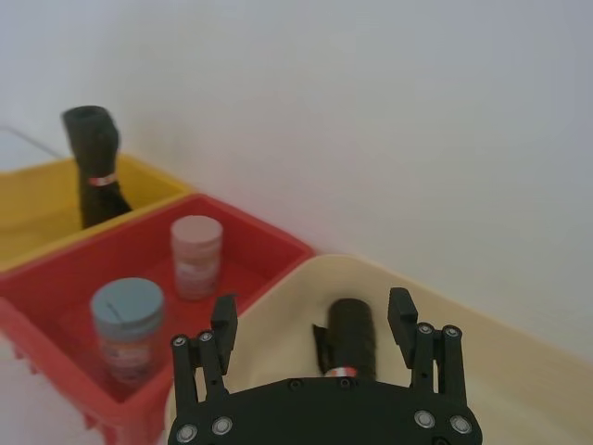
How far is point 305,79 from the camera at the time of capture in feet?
1.123

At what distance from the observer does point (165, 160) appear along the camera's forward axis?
486 mm

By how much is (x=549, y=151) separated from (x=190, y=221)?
0.317m

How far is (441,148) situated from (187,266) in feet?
0.851

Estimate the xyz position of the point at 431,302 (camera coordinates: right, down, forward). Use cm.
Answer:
(12.8, 7.7, 35.0)

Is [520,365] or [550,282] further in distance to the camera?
[520,365]

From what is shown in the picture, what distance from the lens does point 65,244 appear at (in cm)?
33.2

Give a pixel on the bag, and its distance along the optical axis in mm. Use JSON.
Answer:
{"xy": [352, 338], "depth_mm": 328}

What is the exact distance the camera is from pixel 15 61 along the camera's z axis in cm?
59.5

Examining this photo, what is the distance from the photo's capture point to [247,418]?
102 millimetres

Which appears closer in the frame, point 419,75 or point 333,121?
point 419,75

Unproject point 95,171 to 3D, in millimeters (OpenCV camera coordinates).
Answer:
(-217, -55, 388)

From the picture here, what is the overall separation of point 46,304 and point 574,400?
471 millimetres

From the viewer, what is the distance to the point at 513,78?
0.832 ft

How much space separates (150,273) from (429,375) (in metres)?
0.354

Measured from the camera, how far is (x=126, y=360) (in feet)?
0.899

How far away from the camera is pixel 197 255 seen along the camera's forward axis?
1.165ft

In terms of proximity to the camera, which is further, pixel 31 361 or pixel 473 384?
pixel 473 384
